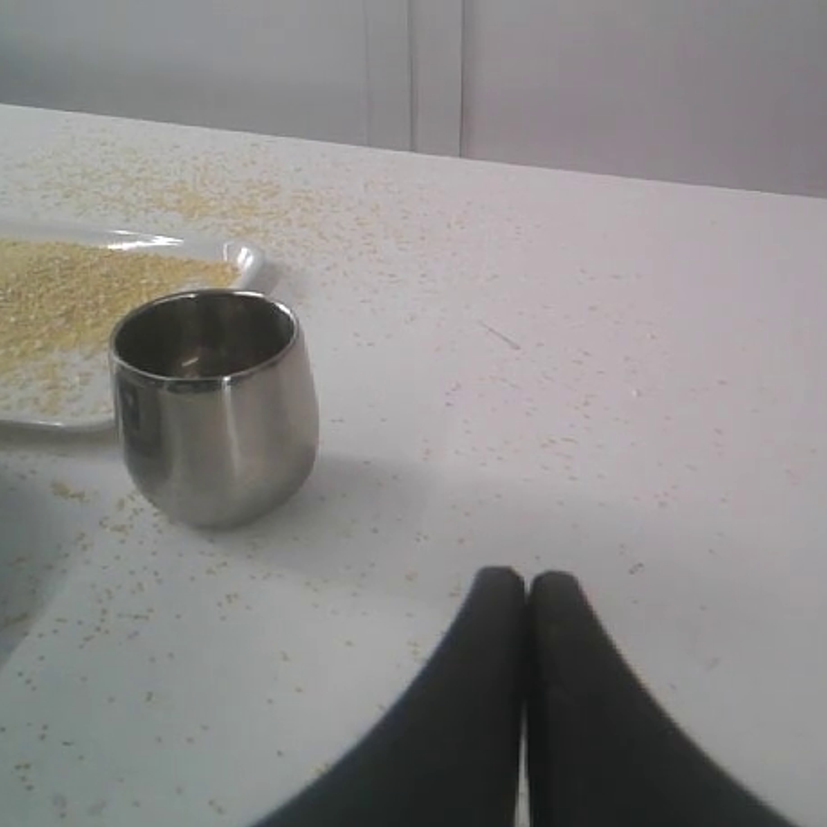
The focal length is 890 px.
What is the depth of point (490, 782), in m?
0.069
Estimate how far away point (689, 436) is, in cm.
43.6
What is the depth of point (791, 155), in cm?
102.2
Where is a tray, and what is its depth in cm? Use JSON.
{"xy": [83, 409], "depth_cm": 42.2}
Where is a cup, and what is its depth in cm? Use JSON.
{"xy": [215, 400], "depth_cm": 32.8}
